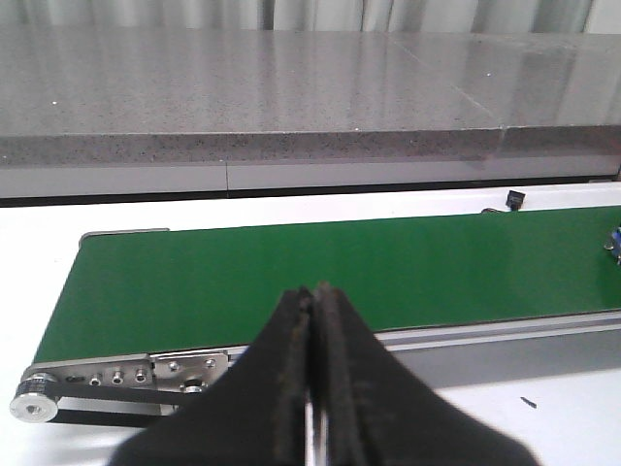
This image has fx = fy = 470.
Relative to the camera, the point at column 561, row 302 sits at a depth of 390 mm.
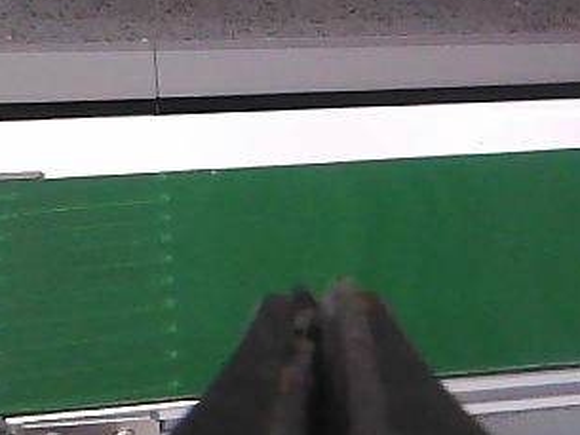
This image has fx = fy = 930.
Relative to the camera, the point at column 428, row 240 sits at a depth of 427 mm.
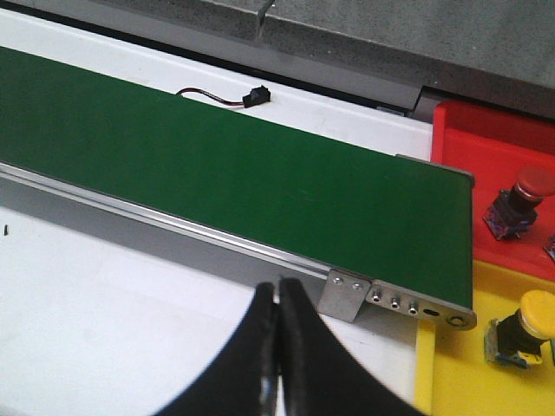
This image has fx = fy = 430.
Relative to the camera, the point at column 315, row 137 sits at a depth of 433 mm.
